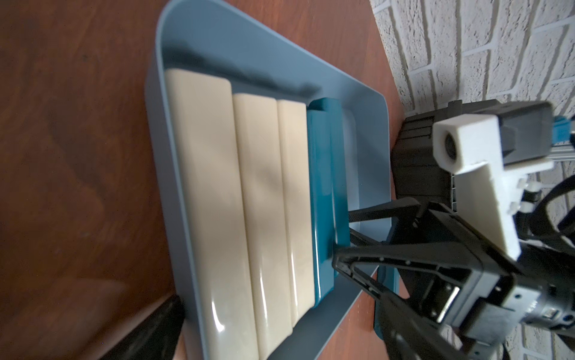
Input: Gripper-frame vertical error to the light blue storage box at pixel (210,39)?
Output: You'd move 4.0 in up.
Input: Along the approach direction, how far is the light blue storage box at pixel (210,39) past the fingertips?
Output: Close to 2.0 in.
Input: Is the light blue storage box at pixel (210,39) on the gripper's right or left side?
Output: Should be left.
